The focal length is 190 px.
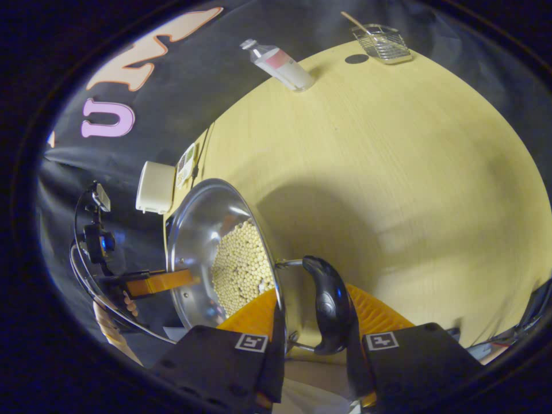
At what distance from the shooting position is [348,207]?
22.8 centimetres

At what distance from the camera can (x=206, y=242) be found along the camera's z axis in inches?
10.98

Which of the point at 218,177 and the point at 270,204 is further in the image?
the point at 218,177

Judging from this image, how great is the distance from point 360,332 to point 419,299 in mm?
156

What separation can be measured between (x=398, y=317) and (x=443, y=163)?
0.207 meters

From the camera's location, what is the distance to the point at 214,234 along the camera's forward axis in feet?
0.899

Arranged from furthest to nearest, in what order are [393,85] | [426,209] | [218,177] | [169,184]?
[169,184], [218,177], [393,85], [426,209]

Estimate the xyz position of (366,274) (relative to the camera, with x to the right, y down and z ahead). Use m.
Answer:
(0.109, 0.097, 0.195)

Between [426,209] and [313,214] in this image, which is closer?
[426,209]

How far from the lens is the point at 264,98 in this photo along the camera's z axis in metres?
0.423

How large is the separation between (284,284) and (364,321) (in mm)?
58

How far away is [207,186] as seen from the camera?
21.1cm

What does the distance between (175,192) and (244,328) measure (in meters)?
0.799

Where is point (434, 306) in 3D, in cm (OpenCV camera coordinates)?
(17.8, 13.7, 12.4)

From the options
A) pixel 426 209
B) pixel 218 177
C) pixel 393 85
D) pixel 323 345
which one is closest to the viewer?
pixel 323 345

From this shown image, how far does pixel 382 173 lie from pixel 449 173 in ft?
0.301

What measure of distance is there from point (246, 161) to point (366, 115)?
0.877ft

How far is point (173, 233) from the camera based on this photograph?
10.82 inches

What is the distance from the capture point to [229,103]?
52.8cm

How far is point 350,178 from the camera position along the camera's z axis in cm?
23.3

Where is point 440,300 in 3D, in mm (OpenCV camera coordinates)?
(183, 127, 122)

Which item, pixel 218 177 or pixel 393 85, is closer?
pixel 393 85

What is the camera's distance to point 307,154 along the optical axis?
28.9cm
